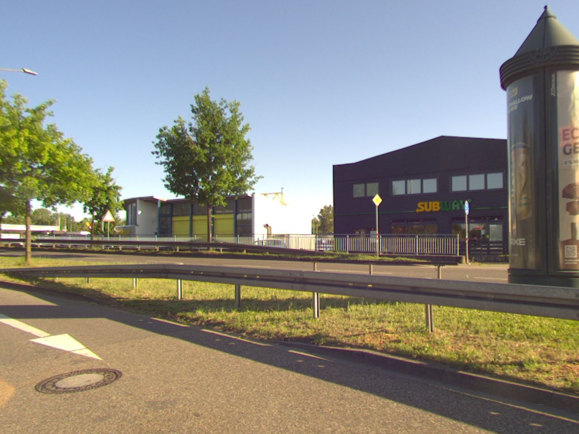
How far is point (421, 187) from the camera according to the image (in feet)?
104

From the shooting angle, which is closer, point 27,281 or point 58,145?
point 27,281

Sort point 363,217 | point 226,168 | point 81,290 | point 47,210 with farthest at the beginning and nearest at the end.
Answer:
point 363,217
point 226,168
point 47,210
point 81,290

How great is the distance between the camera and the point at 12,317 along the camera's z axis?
8.71 meters

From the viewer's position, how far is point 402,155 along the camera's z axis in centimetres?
3273

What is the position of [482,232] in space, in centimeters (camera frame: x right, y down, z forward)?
(1296, 103, 2930)

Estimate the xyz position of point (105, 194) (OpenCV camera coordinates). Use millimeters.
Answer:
(-13622, -1634, 35799)

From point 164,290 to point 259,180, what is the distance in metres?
18.3

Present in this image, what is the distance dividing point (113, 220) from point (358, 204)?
62.2 feet

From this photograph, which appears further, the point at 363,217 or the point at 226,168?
the point at 363,217

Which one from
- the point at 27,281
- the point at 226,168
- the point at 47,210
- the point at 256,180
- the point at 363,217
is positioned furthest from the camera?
the point at 363,217

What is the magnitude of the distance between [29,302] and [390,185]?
2638 cm

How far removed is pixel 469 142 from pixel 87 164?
23.1 metres

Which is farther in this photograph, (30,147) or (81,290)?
(30,147)

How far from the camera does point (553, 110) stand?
7.51 m

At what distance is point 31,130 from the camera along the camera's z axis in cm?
2038

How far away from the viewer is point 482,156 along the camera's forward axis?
29.4m

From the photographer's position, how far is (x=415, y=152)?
32125 mm

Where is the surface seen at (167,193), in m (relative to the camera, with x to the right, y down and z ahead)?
(-7.60, -1.44, 29.81)

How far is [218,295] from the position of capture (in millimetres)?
10284

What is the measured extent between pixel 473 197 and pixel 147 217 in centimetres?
3676

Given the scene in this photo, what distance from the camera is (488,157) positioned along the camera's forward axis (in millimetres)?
29189

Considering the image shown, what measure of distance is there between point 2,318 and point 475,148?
2817 cm
